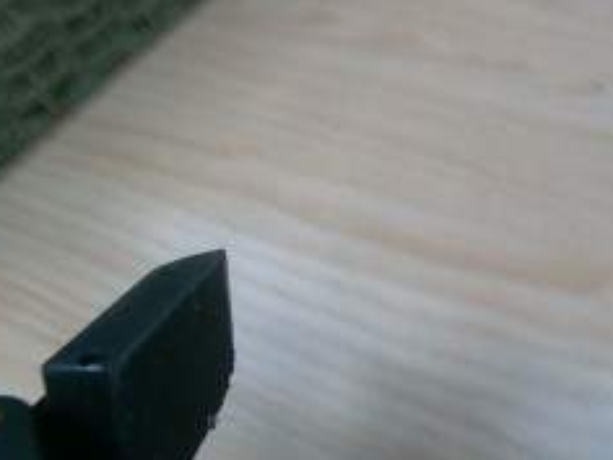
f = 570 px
Between point (349, 255) and point (603, 380), which is at greater depth? Answer in a sentence.
=> Looking at point (349, 255) and point (603, 380), the one further back is point (349, 255).
what's the real distance point (349, 255) to point (544, 268)
A rough figure will do. Tell me briefly.
=> Straight-line distance, point (349, 255) to point (544, 268): 6 cm.
Need to know the nearer one: point (100, 284) or point (596, 404). Answer in a sentence.
=> Looking at point (100, 284) and point (596, 404), what sits nearer the lens is point (596, 404).
Is the camera more than 10 cm away from point (123, 450)? (yes/no)
=> No
Estimate the real-world distance between point (100, 284) and point (596, 404). A rough figure will do. Answer in a sentence.
=> The estimated distance from point (596, 404) to point (100, 284) is 14 cm.
In three-dimensional space, how far apart are point (235, 146) and point (123, 450)? A rough figure will do. Answer in a sentence.
=> The 3D distance between point (235, 146) and point (123, 450) comes to 15 cm.
